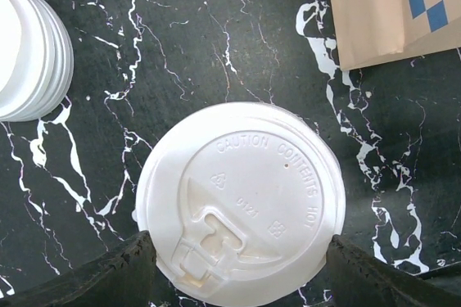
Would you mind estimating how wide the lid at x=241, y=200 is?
about 82 mm
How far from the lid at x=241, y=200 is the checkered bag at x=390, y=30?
about 117 mm
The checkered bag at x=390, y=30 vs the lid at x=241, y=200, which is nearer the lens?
the lid
